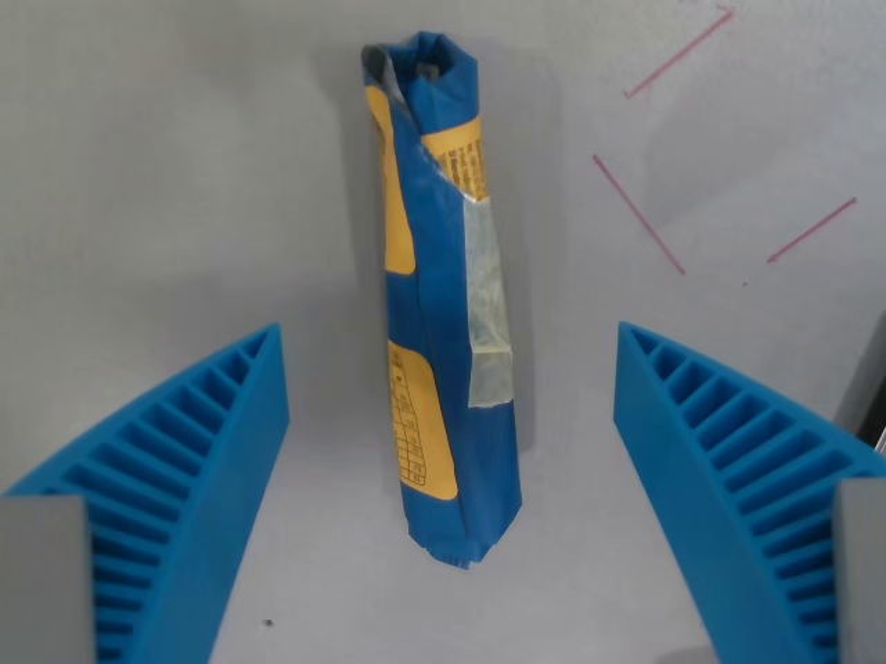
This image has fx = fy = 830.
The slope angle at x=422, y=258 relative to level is 32 deg.
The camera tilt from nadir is 23 deg.
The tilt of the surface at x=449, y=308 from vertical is 79 deg.
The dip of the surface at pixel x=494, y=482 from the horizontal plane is 28 deg.
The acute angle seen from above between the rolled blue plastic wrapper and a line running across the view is 85 deg.
